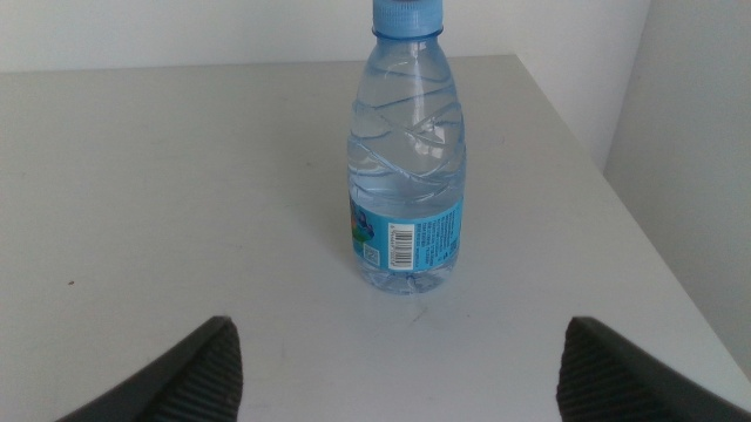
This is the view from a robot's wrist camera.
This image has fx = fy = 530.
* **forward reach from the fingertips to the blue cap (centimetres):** 14.5
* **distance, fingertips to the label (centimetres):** 16.9
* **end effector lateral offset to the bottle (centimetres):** 0.7 right
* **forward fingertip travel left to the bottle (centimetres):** 15.3
